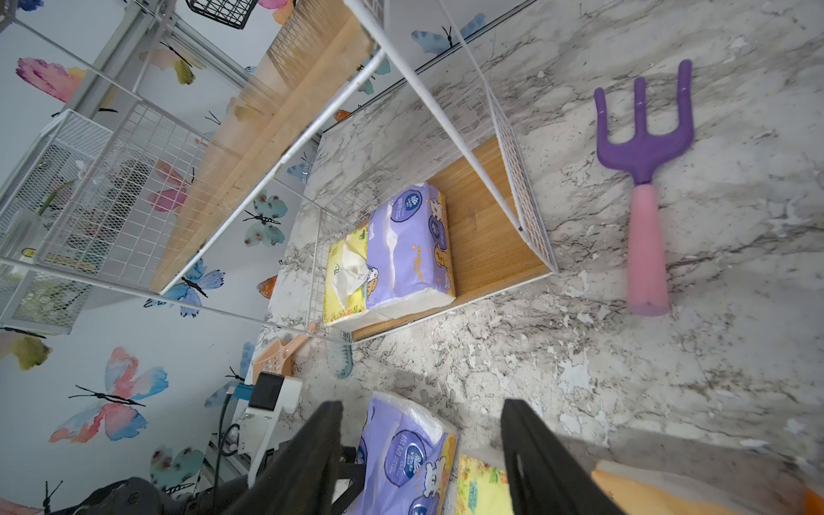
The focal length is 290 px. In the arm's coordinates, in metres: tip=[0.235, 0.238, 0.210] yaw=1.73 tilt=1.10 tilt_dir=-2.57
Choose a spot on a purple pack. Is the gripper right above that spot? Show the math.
Purple pack: at (410, 285)
Where the gripper would land: (571, 423)
Gap right in the picture ≈ -0.111 m
Gap up in the picture ≈ 0.118 m
Picture right, in the arm's axes = (cos(yaw), sin(yaw)) = (cos(1.73), sin(1.73)) = (-0.159, 0.987)
Picture up, in the arm's axes = (-sin(yaw), cos(yaw)) = (-0.987, -0.159)
Move = gap right × picture right + gap up × picture up = -0.111 × (-0.159, 0.987) + 0.118 × (-0.987, -0.159) = (-0.099, -0.128) m
Goal = tip + move = (0.235, 0.238) + (-0.099, -0.128) = (0.136, 0.110) m
Distance to move = √((-0.099)² + (-0.128)²) = 0.162 m
Lined up (within 0.02 m)? 0.162 ≥ 0.02, so no
